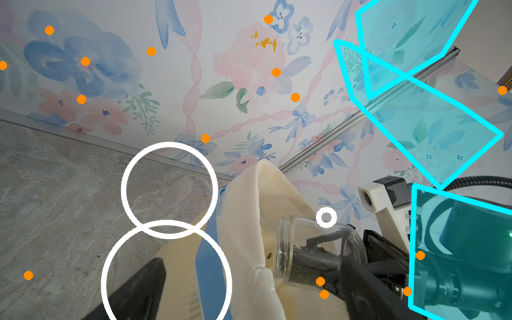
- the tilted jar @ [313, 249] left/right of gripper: Right.
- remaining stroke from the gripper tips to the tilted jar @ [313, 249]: 3.6in.
